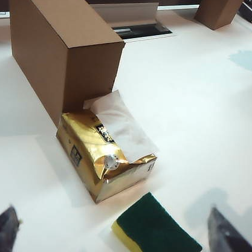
Prompt: How far is the tissue pack at (104,154) beyond where the jaws currently end, along the gripper axis?
A) 24 cm
B) 14 cm
Response: A

Prompt: Which way must you shift to be aligned with the tissue pack at (104,154): left or right?
A) right
B) left
Response: B

Prompt: How far across, left or right, is the cardboard box at (58,37) from the jaws?
A) left: 10 cm
B) right: 10 cm
Response: A

Prompt: How far must I push the gripper forward so the fingertips line up with the cardboard box at (58,37)?
A) 30 cm
B) 46 cm
C) 108 cm
D) 71 cm
Response: A

